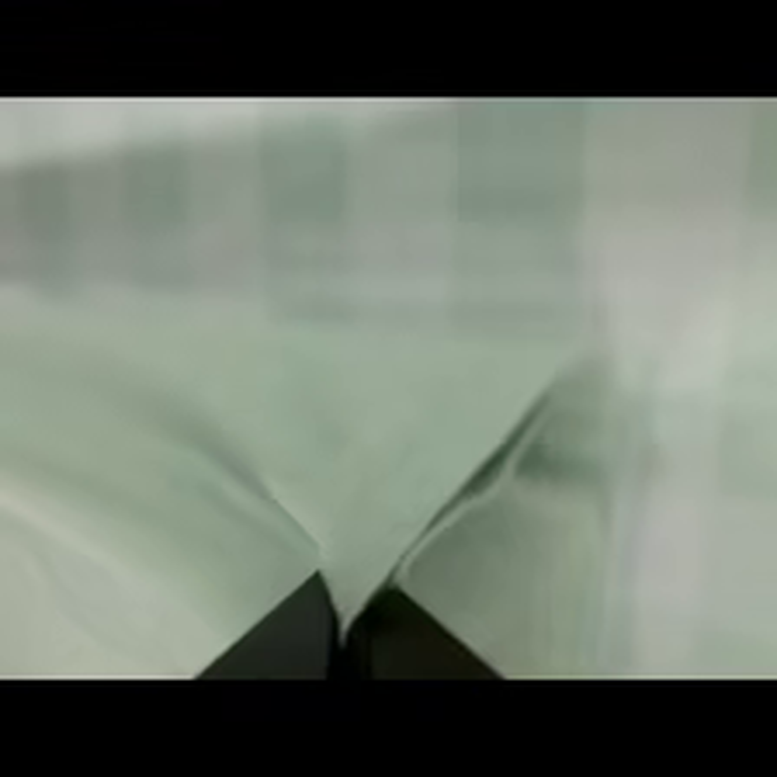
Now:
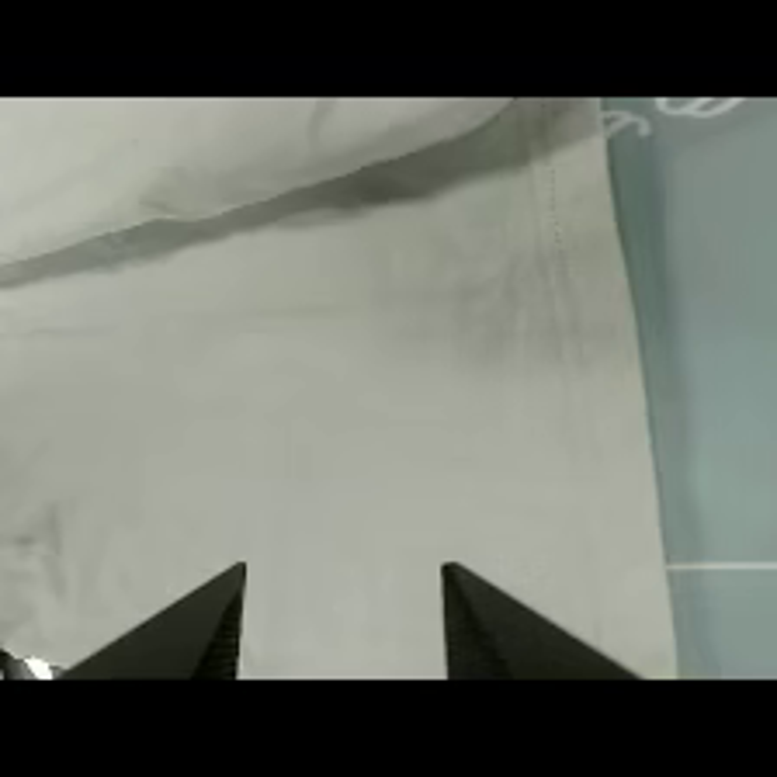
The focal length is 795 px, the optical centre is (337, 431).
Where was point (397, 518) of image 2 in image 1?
out of view
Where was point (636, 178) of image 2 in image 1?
out of view
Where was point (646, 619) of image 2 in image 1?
out of view
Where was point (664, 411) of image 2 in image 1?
out of view
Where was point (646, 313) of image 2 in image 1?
out of view
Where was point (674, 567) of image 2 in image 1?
out of view
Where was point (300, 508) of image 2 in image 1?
out of view
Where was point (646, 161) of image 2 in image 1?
out of view
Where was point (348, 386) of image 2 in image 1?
out of view
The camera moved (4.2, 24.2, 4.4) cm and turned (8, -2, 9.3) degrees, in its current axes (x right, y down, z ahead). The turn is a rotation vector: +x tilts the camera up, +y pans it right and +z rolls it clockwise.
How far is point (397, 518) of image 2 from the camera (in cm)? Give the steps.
Same point in image 1: out of view, so can't triangulate
Estimated depth ≈ 28.0 cm
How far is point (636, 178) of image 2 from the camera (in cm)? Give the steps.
Same point in image 1: out of view, so can't triangulate
Estimated depth ≈ 20.3 cm
